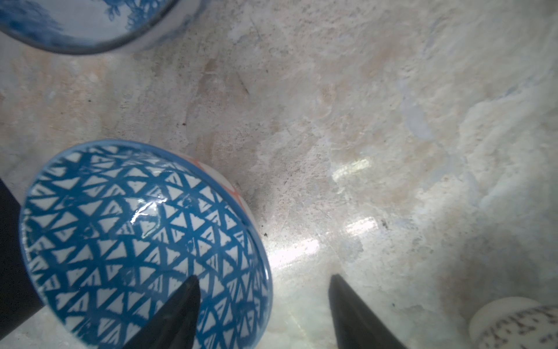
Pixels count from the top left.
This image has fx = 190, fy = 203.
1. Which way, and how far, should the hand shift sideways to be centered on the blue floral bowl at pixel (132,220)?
left 8.4 cm
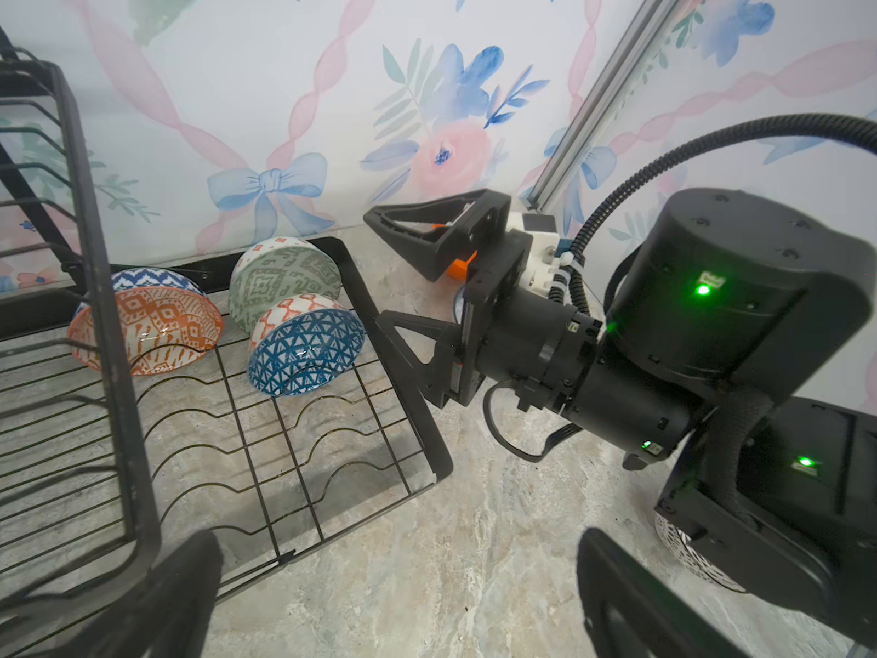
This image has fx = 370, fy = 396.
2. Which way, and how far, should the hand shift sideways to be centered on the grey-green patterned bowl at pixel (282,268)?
left 12.9 cm
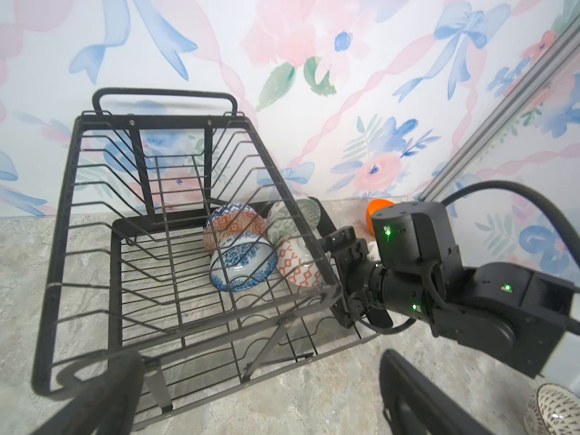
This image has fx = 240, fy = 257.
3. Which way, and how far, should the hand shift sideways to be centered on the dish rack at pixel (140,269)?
left 19.6 cm
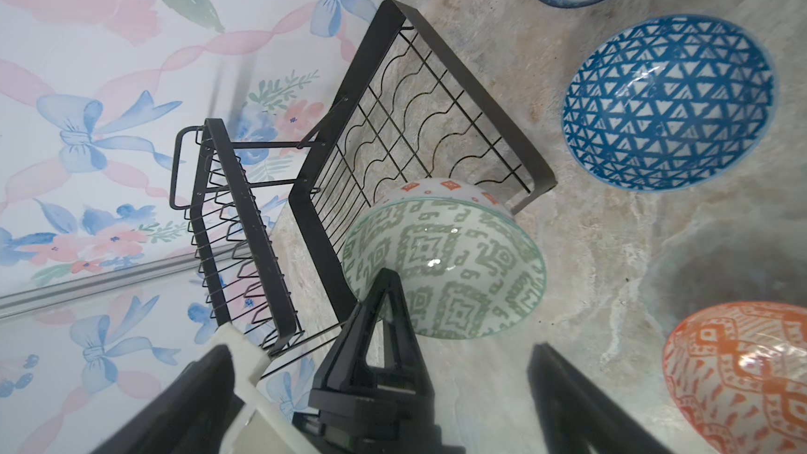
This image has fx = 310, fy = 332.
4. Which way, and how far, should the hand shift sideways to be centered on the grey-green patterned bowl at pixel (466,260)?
right 6.4 cm
